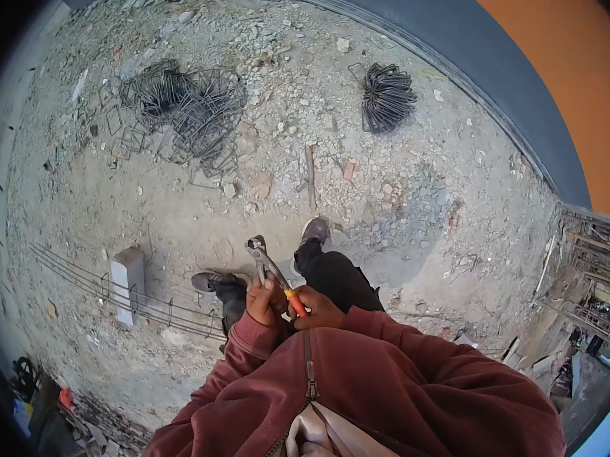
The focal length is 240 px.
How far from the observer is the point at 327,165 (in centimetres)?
105.6

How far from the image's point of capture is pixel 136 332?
3.662 ft

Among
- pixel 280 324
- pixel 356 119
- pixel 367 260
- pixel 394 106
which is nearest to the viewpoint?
pixel 280 324

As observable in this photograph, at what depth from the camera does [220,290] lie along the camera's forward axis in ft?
3.073

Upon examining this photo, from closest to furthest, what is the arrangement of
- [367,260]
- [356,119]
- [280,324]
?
[280,324]
[356,119]
[367,260]

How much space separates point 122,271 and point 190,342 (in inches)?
25.44

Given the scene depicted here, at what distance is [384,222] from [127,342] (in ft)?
6.079

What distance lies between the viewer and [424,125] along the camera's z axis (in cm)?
101.4

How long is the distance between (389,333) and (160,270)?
116.6cm

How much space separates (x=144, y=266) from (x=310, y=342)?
1.197 m

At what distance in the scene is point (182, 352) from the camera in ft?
3.940

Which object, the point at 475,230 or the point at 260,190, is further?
the point at 475,230

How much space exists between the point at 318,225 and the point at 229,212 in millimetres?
413

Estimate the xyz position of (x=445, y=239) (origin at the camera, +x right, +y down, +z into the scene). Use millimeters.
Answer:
(865, 63, 1260)

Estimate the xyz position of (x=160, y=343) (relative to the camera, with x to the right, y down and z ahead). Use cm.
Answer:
(-95.3, 72.7, 116.8)

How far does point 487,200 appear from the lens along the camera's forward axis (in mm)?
1204

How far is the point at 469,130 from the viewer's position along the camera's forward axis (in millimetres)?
1047

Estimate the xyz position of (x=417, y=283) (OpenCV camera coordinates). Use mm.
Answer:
(709, 348, 1335)

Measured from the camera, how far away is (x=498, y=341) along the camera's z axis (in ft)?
6.121

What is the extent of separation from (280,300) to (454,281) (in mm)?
1495

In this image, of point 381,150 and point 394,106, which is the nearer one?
point 394,106

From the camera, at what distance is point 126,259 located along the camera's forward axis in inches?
34.42

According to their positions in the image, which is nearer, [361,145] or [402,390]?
[402,390]
